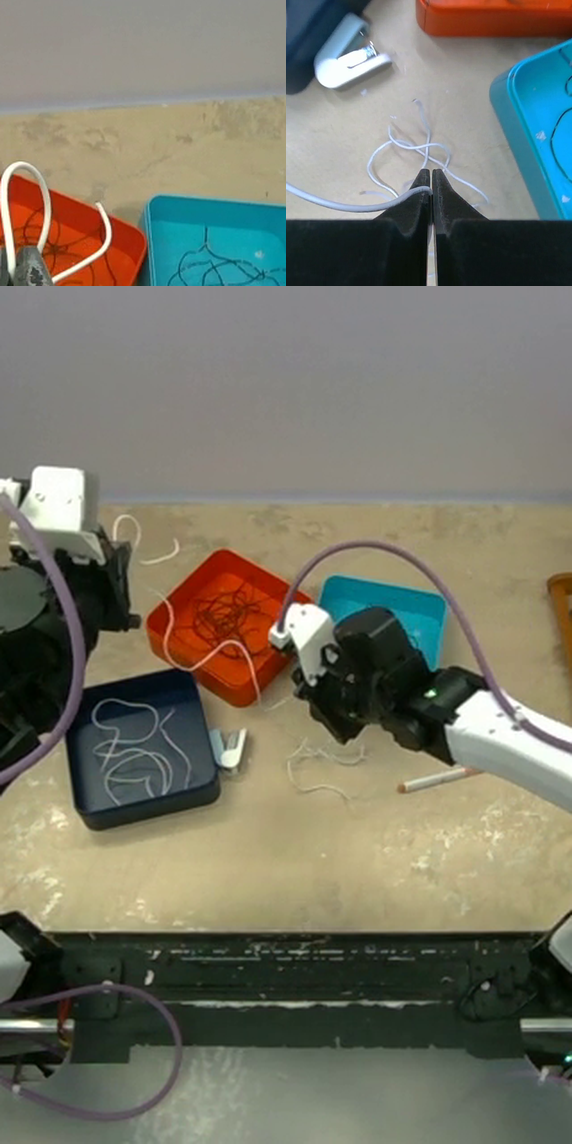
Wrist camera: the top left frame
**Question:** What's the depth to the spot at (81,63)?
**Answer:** The spot at (81,63) lies at roughly 71.5 cm from the camera.

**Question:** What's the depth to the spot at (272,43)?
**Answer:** The spot at (272,43) lies at roughly 80.6 cm from the camera.

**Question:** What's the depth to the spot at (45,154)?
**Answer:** The spot at (45,154) lies at roughly 69.2 cm from the camera.

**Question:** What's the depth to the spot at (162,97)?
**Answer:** The spot at (162,97) lies at roughly 81.6 cm from the camera.

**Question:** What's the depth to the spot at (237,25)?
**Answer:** The spot at (237,25) lies at roughly 75.5 cm from the camera.

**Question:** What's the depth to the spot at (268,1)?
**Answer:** The spot at (268,1) lies at roughly 74.3 cm from the camera.

